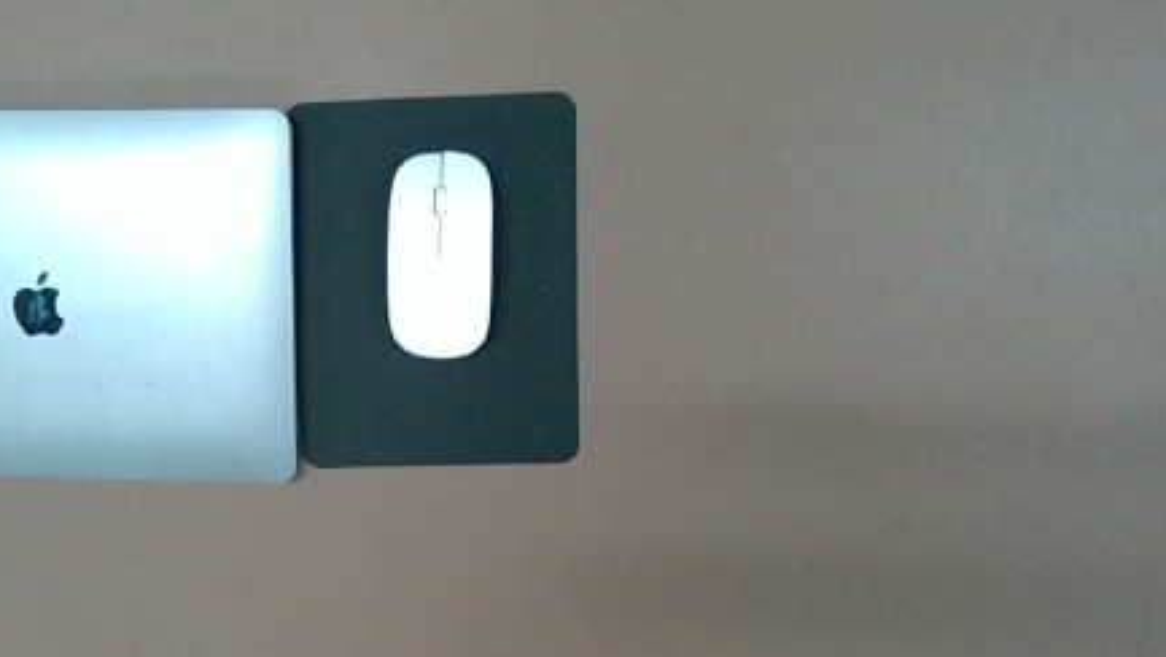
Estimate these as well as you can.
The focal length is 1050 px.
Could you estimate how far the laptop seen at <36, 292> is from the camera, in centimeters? About 60.4 centimeters from the camera.
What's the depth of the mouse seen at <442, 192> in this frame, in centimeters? I'd estimate 57.2 centimeters.
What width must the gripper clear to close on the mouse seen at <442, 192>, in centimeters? It's about 5.7 centimeters across.
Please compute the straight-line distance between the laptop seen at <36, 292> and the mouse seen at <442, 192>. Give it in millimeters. Best guess: 243 millimeters.
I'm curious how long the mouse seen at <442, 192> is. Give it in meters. around 0.114 meters
